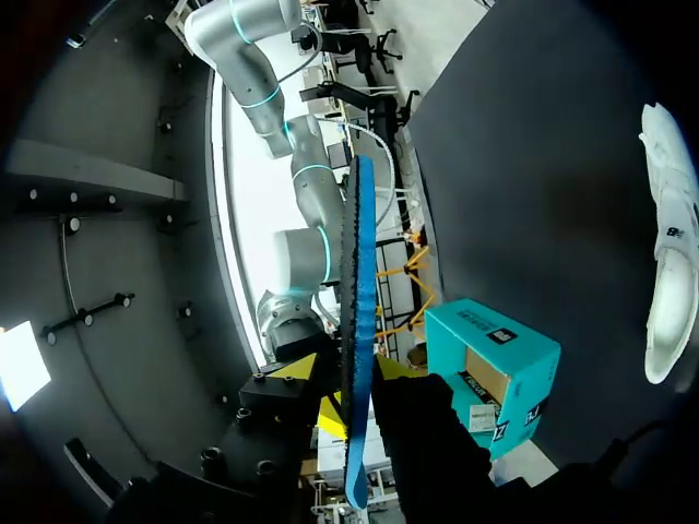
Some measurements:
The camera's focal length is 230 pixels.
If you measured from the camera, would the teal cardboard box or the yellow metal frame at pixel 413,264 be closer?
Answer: teal cardboard box
